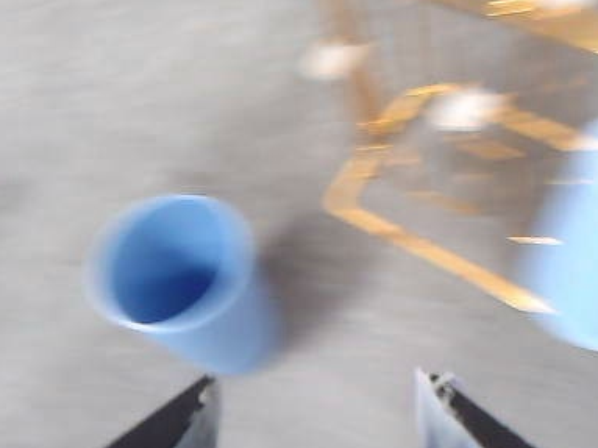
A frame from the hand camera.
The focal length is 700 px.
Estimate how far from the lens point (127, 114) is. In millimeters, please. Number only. 595
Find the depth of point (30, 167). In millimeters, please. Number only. 586
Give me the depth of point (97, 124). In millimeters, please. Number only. 596
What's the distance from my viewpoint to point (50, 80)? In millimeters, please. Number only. 638
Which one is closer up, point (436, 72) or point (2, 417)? point (2, 417)
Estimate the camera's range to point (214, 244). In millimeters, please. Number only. 429
